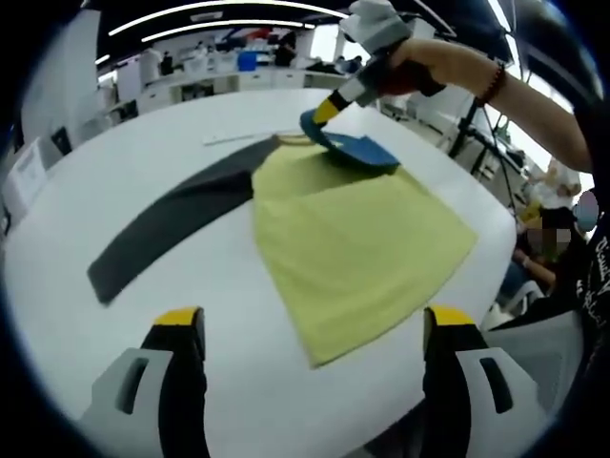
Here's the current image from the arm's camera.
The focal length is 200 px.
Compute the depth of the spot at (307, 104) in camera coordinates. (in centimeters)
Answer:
69.6
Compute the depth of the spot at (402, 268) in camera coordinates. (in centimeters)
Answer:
23.4
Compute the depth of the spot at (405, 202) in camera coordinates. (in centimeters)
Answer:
33.0
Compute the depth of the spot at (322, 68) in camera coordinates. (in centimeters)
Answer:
210.1
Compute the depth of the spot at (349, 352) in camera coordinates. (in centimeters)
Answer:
16.2
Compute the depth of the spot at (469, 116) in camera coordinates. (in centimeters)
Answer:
59.1
